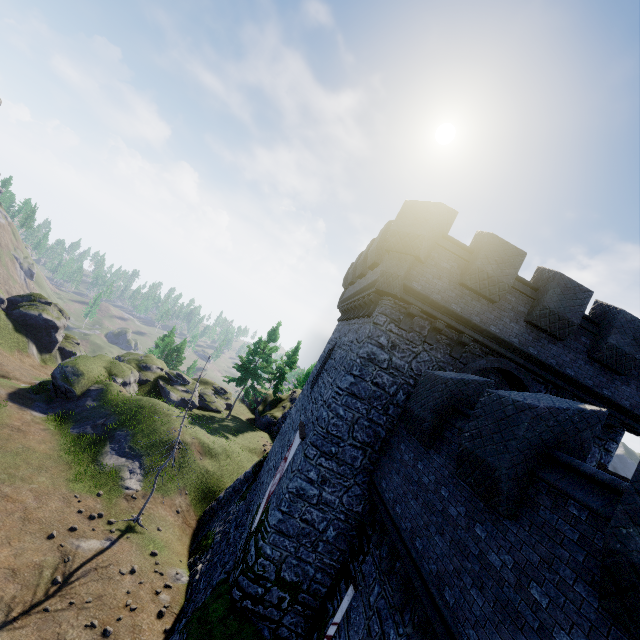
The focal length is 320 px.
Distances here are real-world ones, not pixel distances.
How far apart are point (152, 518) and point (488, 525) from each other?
17.5 meters

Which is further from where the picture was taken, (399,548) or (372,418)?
(372,418)

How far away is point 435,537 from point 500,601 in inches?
72.8

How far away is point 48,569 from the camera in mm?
11781

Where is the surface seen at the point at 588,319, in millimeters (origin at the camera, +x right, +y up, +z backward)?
(9099, 17, -10844)

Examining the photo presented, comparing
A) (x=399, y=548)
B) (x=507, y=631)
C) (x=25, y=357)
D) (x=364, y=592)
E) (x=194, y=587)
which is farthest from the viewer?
(x=25, y=357)

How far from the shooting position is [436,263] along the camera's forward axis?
34.2ft

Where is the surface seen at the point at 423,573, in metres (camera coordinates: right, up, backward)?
(1.98, -4.85, -6.12)

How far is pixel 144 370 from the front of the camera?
34781 millimetres

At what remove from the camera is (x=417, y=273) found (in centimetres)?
1038

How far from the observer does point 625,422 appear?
35.8 feet

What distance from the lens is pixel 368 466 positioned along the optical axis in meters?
10.6

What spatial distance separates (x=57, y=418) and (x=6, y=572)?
42.5 ft

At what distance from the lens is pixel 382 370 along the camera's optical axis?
10680 millimetres

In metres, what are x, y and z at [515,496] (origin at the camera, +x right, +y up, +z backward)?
(3.09, -2.79, -5.05)

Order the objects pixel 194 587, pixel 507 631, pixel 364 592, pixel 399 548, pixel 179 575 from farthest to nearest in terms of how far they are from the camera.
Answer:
1. pixel 179 575
2. pixel 194 587
3. pixel 364 592
4. pixel 399 548
5. pixel 507 631

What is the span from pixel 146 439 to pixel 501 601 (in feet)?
70.5

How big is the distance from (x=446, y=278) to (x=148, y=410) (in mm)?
22639

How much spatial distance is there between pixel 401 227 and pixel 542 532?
334 inches

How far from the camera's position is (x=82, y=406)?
23.6 metres

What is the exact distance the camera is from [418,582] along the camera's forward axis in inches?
250

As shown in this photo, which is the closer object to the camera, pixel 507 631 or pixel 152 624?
pixel 507 631

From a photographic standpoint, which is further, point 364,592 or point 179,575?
point 179,575
